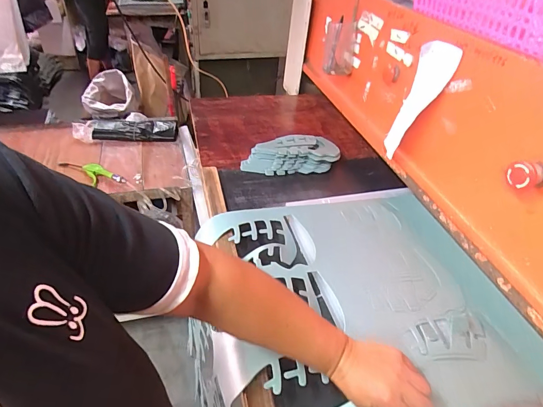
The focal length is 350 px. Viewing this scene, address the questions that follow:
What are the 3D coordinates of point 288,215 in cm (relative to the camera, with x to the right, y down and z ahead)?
(3.2, 2.3, 66.3)

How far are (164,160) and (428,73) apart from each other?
90.8 cm

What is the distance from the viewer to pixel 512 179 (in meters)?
0.461

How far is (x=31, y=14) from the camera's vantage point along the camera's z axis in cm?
101.3

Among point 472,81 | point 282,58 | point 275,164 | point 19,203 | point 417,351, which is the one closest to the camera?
point 19,203

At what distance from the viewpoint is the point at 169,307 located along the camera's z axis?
307 mm

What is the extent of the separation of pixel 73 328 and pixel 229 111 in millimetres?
907

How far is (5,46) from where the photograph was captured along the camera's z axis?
93.1cm

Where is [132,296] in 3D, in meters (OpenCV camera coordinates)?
(-0.121, 0.081, 0.295)

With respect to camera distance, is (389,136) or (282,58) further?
(282,58)

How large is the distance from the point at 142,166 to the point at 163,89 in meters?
1.696

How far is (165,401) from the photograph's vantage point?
0.262 m

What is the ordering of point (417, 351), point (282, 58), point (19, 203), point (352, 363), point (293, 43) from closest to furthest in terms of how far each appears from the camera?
point (19, 203) < point (352, 363) < point (417, 351) < point (293, 43) < point (282, 58)

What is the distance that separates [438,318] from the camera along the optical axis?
51.5cm

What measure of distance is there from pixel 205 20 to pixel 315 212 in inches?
60.38

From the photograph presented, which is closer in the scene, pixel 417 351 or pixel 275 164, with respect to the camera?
pixel 417 351

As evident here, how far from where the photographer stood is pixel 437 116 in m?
0.608

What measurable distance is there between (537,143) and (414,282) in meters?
0.254

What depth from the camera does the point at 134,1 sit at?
92.01 inches

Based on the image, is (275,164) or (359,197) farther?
(275,164)

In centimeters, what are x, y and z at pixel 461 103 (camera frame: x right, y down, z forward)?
(30.1, -16.0, 56.8)

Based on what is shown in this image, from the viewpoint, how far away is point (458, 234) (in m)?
0.577

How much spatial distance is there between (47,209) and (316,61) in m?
1.068
